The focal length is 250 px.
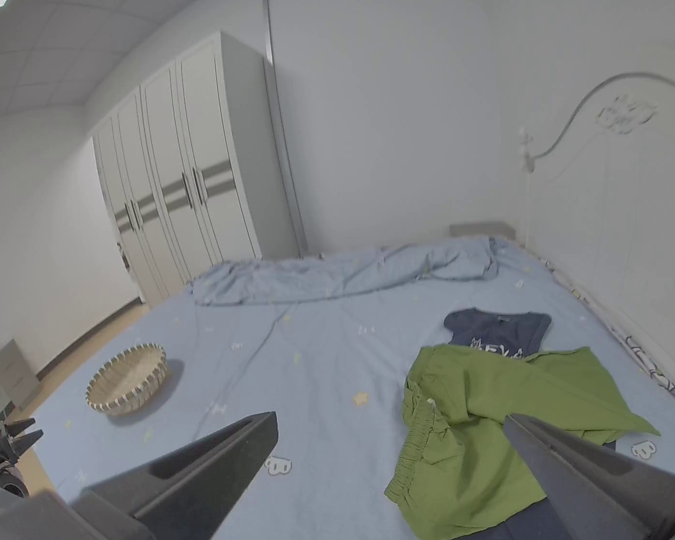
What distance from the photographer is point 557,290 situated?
603 mm

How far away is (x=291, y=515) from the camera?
25.7 cm

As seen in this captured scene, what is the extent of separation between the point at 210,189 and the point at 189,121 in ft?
1.548

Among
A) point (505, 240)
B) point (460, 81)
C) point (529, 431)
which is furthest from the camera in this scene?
point (460, 81)

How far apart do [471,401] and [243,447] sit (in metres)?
0.387

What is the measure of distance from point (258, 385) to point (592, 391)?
2.277 feet

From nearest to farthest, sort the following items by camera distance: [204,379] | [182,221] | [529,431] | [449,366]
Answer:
[529,431] < [449,366] < [204,379] < [182,221]

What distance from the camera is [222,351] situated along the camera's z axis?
71.9 centimetres

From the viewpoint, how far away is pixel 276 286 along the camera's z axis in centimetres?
104.6

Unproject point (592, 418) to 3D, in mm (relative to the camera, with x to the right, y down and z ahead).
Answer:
(382, 223, 213)

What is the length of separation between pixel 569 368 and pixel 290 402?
22.56 inches

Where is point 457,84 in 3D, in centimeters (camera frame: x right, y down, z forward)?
(72.5, -125.0, 132.8)

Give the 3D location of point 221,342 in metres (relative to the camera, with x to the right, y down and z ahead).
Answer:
(-0.379, 0.224, 0.767)

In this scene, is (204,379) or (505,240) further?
(505,240)

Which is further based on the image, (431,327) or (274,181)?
(274,181)

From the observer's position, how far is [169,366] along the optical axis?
692 mm

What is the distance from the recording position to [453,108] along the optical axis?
1.399m

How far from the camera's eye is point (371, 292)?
896mm

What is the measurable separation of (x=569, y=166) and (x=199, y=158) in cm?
189.4

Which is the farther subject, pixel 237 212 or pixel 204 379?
pixel 237 212

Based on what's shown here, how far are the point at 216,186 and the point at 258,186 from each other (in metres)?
0.262

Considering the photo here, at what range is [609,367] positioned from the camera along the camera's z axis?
0.958ft

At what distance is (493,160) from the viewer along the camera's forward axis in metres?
1.439
